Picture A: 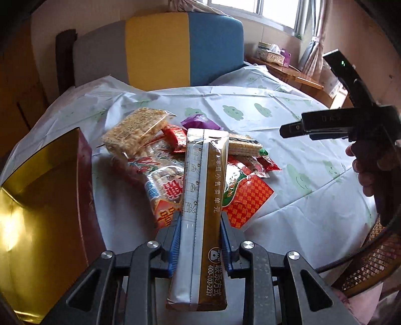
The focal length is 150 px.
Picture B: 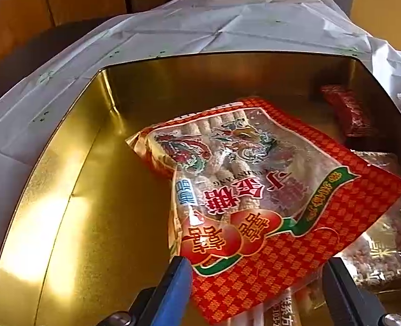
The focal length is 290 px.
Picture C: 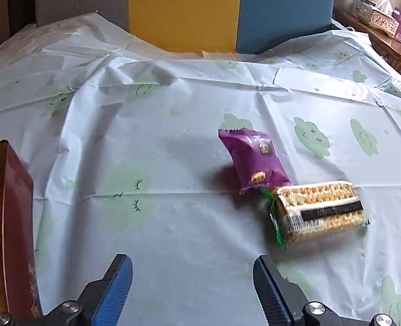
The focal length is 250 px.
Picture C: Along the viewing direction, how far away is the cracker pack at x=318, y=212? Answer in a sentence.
The camera sees the cracker pack at x=318, y=212 at a depth of 7.3 inches.
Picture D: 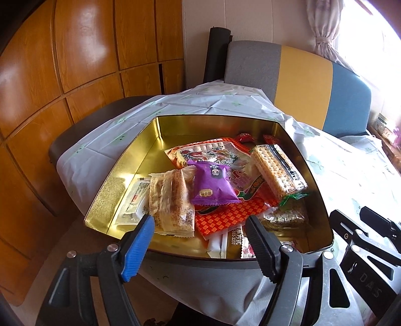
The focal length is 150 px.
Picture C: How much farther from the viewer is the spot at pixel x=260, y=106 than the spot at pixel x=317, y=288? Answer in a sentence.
Depth-wise, the spot at pixel x=260, y=106 exceeds the spot at pixel x=317, y=288 by 5.4 inches.
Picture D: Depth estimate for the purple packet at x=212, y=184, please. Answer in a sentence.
In camera coordinates, the purple packet at x=212, y=184 has a depth of 6.7 inches.
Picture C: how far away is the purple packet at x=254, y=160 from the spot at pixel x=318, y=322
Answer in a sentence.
From the spot at pixel x=318, y=322 to the purple packet at x=254, y=160 it is 6.0 inches.
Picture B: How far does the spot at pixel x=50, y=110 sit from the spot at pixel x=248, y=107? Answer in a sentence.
The distance from the spot at pixel x=248, y=107 to the spot at pixel x=50, y=110 is 10.5 inches.
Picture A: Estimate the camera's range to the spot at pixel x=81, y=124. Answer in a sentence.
The depth at the spot at pixel x=81, y=124 is 11.2 inches.
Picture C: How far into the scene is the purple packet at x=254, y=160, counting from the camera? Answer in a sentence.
The depth at the purple packet at x=254, y=160 is 8.0 inches.
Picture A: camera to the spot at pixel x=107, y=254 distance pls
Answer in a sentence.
The estimated depth of the spot at pixel x=107, y=254 from the camera is 2.5 inches.
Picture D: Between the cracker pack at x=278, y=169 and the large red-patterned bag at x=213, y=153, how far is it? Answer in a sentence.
The straight-line distance between the large red-patterned bag at x=213, y=153 and the cracker pack at x=278, y=169 is 4.5 inches.
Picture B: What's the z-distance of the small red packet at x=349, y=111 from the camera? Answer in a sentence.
The depth of the small red packet at x=349, y=111 is 9.1 inches.
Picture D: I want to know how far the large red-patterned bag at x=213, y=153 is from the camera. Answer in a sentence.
Measured from the camera, the large red-patterned bag at x=213, y=153 is 10.2 inches away.
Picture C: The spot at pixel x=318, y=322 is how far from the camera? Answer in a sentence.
The depth at the spot at pixel x=318, y=322 is 2.4 inches.
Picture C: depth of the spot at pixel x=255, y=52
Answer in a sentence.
The depth at the spot at pixel x=255, y=52 is 32.6 inches.
